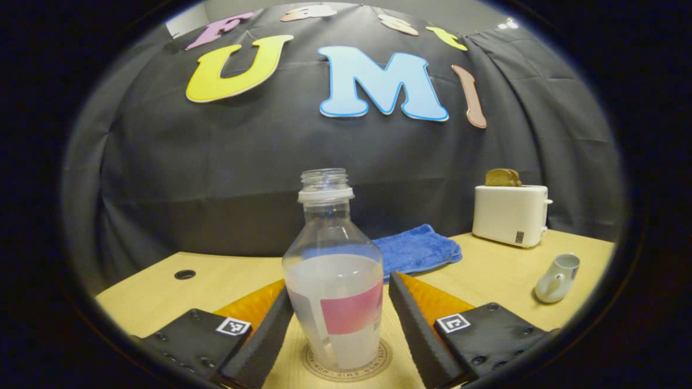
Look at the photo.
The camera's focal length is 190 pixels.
Question: Please report the distance between the lens and the spot at pixel 230,270.
Answer: Approx. 35.1 cm

Question: Verify: the spot at pixel 262,78 has smaller depth from the camera than the spot at pixel 403,293.
Answer: No

Question: which of the spot at pixel 262,266 and the spot at pixel 306,197 does the camera see from farther away
Answer: The spot at pixel 262,266

Question: what depth is the spot at pixel 402,319 at
Answer: Approx. 9.0 cm

